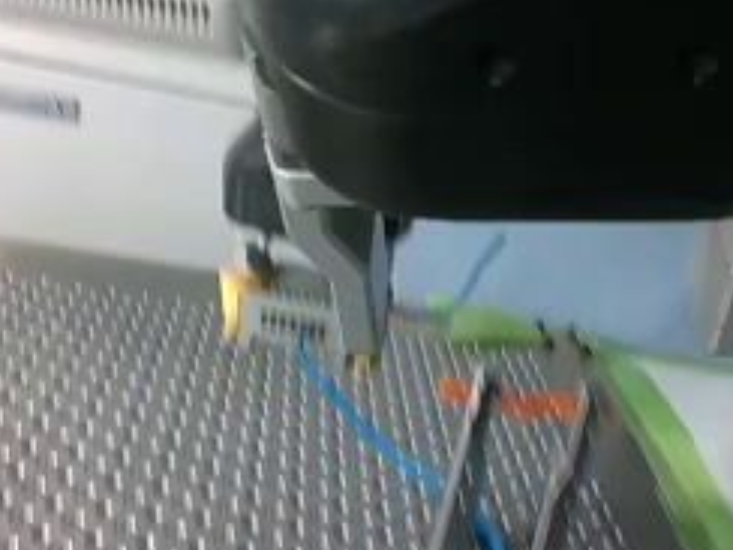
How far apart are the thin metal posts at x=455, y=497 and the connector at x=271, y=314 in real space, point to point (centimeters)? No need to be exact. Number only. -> 17
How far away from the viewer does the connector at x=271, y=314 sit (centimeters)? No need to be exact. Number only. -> 36
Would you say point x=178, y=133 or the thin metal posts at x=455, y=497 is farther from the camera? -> point x=178, y=133
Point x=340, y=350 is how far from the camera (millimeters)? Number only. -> 361
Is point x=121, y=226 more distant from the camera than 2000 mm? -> no
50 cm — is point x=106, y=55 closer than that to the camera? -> no
